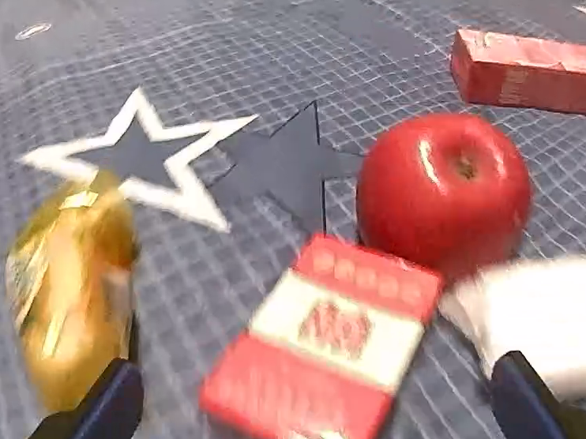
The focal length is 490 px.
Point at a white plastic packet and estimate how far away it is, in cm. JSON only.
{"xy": [575, 332], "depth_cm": 15.7}
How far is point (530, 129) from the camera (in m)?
0.305
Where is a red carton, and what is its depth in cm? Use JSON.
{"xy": [539, 72], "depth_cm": 30.7}
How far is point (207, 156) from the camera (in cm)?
27.0
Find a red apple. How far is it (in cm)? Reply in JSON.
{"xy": [445, 190], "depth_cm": 18.3}
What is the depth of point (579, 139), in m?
0.301
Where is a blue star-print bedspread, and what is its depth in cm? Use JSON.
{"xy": [156, 32], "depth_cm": 38.6}
